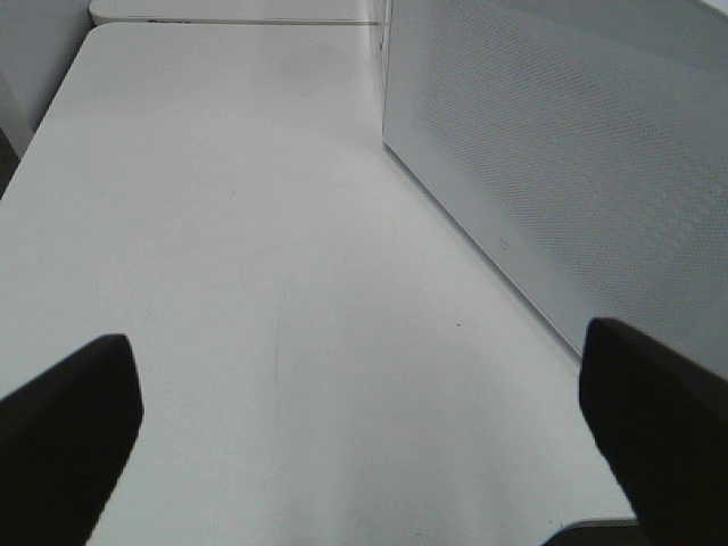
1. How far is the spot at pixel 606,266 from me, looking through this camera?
0.334 m
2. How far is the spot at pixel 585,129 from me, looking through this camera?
0.314 m
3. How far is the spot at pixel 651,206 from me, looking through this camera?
0.292 m
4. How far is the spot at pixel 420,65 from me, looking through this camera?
0.443 m
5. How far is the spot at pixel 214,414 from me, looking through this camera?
0.356 m
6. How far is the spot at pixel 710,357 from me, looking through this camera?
0.289 m
